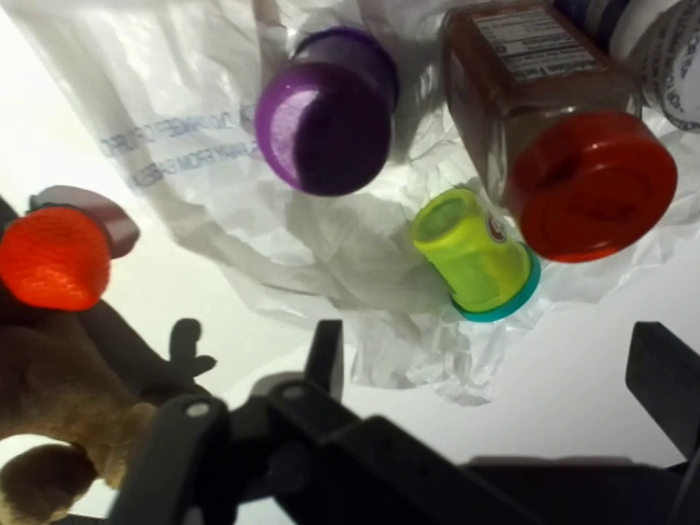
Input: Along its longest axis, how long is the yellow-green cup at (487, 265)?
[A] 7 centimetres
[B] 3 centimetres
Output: A
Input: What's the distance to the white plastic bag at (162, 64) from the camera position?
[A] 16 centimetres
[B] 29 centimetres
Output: A
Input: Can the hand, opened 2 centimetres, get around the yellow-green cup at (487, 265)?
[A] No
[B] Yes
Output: A
